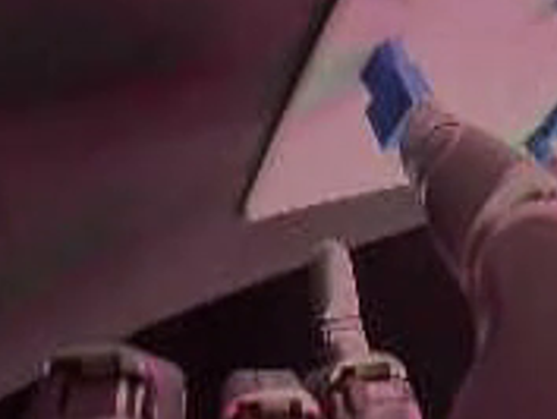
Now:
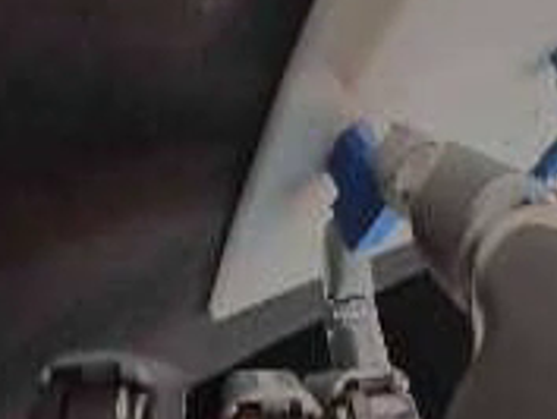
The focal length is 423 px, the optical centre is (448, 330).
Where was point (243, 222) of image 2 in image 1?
[285, 129]
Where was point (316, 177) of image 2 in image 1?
[351, 98]
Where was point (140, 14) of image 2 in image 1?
out of view
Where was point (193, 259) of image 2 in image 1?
[236, 162]
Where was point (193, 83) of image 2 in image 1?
out of view
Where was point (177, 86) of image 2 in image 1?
out of view
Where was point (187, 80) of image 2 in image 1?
out of view
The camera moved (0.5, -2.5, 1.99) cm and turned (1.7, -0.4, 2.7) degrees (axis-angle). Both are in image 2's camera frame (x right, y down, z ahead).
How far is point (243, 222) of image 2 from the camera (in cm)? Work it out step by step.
Match in image 1: (285, 129)
Lens distortion: too large to triangulate
Depth by eye: about 13.2 cm
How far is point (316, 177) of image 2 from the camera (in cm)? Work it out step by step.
Match in image 1: (351, 98)
Lens distortion: too large to triangulate
Depth by eye: about 13.8 cm
